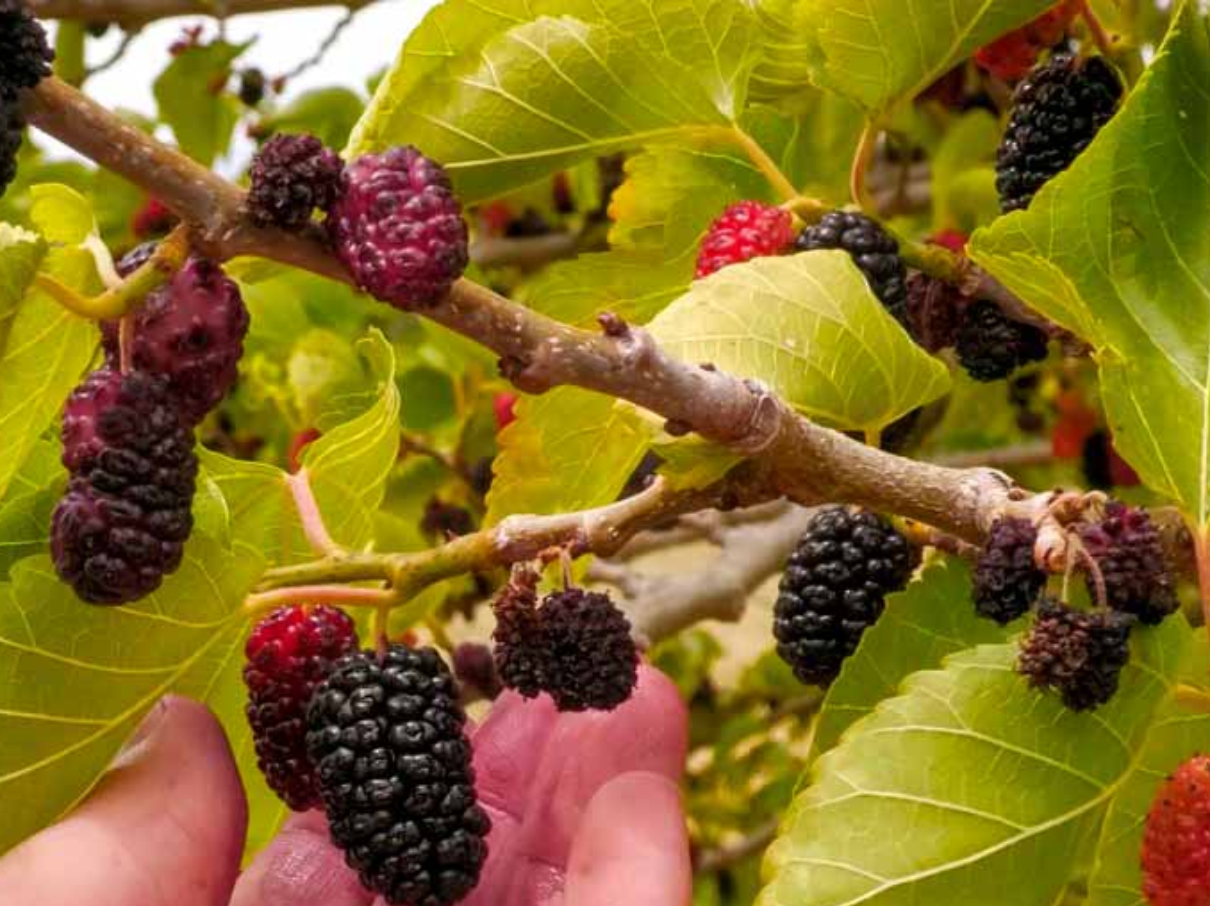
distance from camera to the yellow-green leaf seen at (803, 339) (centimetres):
30
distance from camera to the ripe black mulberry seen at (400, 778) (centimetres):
29
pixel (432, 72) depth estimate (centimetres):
33
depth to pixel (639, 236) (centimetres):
37
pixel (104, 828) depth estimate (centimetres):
31
